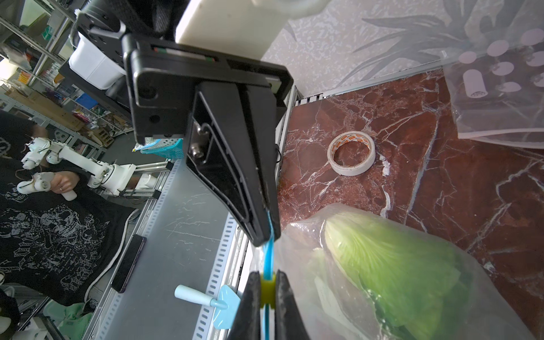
Question: Is the tape seen at <352, 153> further back in the scene than pixel <467, 165>?
A. No B. Yes
Answer: B. Yes

Question: How far apart are the tape seen at <352, 153> and pixel <207, 309> in real space, point to point?
A. 0.27 meters B. 0.46 meters
Answer: B. 0.46 meters

Question: Can you tell how far the zip strip seen at <268, 255> is from the camera?
A. 0.17 meters B. 0.09 meters C. 0.03 meters D. 0.05 meters
Answer: B. 0.09 meters

Question: checking depth order, the slider seen at <268, 289> or pixel <150, 135> nearer the camera?
A. the slider seen at <268, 289> B. pixel <150, 135>
Answer: A. the slider seen at <268, 289>

